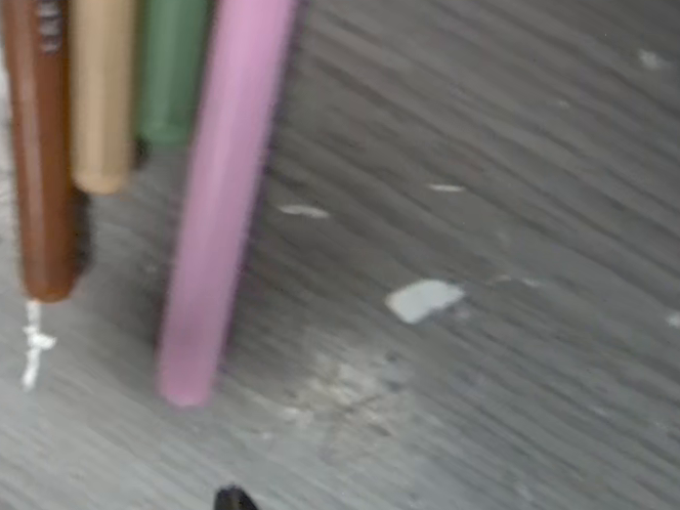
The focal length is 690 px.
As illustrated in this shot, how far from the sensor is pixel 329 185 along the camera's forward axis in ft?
0.391

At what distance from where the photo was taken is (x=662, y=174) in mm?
126

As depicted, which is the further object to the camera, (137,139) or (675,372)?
(675,372)

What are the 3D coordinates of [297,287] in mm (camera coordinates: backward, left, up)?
(-124, 8, -5)

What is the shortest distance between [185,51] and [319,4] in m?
0.023

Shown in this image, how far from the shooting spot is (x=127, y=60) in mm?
99

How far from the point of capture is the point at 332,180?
0.119m

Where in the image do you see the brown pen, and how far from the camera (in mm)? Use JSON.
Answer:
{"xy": [42, 44], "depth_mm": 94}

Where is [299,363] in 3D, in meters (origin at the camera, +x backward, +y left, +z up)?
(-0.129, 0.008, -0.017)

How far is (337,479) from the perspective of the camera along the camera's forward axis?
0.138 meters

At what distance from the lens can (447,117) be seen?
118 mm

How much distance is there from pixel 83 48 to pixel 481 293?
0.076 m

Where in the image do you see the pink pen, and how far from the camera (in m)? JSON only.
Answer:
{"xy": [242, 44], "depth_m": 0.098}

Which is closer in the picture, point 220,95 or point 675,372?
point 220,95

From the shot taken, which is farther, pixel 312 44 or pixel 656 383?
pixel 656 383

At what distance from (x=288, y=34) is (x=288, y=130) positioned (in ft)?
0.048

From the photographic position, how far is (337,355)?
0.130 m

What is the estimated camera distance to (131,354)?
12.5cm
